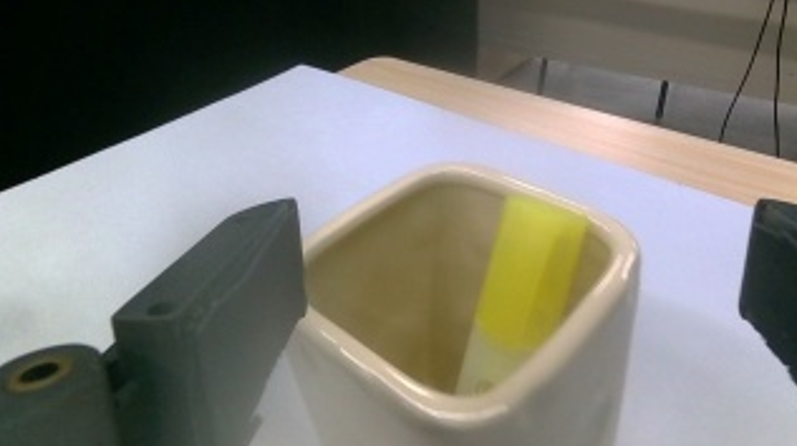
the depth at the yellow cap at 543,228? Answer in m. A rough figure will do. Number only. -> 0.15
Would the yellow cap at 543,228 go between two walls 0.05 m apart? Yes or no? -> Yes.
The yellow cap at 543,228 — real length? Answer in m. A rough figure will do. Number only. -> 0.04
